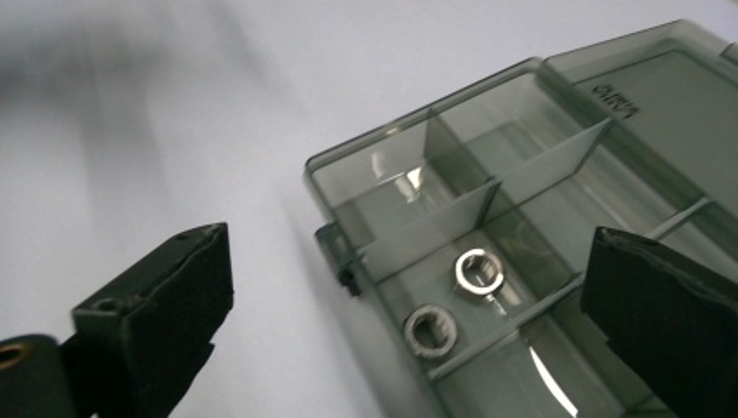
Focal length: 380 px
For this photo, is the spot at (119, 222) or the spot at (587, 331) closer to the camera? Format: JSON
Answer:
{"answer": "spot at (587, 331)"}
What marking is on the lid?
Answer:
There is some dark lettering on it, too blurry to read for certain.
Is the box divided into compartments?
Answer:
Yes, it is.
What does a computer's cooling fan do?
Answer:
It moves air to carry heat away from the computer's parts.
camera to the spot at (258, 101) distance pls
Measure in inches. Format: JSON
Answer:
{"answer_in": 10}
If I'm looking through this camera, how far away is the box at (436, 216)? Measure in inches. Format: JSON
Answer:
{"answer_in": 6}
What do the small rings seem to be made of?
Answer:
They seem to be made of shiny metal.
